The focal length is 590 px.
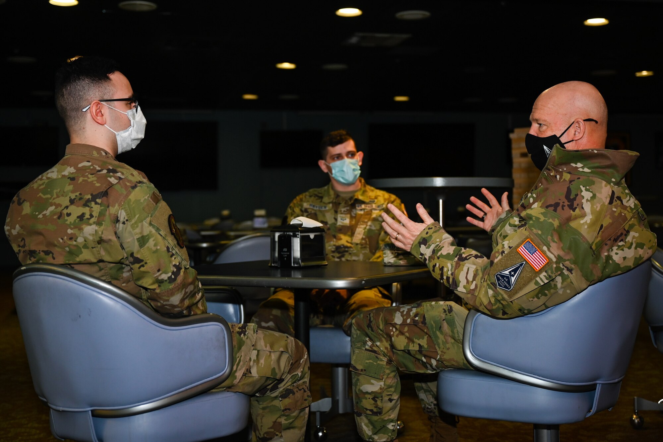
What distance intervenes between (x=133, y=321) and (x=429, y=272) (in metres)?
1.01

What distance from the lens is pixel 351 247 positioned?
9.89 feet

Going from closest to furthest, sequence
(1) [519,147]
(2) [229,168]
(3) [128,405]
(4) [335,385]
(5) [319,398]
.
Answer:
(3) [128,405], (4) [335,385], (5) [319,398], (1) [519,147], (2) [229,168]

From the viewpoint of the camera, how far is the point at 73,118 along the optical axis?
164 cm

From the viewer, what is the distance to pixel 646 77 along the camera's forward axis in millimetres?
8055

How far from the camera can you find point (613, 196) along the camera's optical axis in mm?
1500

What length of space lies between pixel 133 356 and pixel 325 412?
1.53 m

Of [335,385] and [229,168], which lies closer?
[335,385]

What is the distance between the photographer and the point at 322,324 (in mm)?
2674

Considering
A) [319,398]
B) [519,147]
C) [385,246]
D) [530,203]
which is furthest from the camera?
[519,147]

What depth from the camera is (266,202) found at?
37.3ft

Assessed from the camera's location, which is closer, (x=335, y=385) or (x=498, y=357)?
(x=498, y=357)

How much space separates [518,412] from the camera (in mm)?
1498

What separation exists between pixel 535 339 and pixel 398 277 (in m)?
0.50

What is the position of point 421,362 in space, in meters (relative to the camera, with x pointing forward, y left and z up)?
(1.79, -0.28, -0.43)

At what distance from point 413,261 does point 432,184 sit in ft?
1.37

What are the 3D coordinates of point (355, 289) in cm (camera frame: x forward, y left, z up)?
(287, -12, -33)

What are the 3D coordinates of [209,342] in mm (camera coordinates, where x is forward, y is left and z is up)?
(1439, 300, -299)

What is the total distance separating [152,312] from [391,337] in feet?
2.62

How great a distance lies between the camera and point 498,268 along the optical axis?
151 centimetres

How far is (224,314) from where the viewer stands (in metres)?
2.46

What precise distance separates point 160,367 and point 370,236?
5.92 ft
